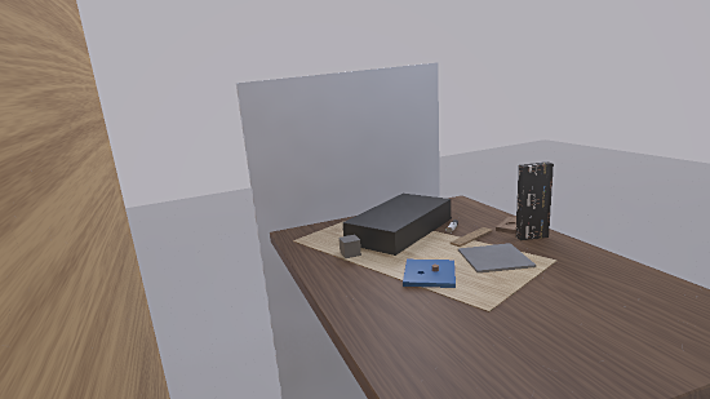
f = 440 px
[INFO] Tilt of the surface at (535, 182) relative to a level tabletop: 90°
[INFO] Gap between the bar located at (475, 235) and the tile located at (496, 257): 1.6 cm
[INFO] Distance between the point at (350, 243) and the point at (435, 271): 17.7 cm
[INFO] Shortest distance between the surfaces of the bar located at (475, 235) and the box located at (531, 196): 4.8 cm
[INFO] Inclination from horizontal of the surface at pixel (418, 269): 0°
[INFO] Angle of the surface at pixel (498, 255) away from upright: 90°
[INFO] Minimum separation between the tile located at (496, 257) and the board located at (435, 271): 2.5 cm
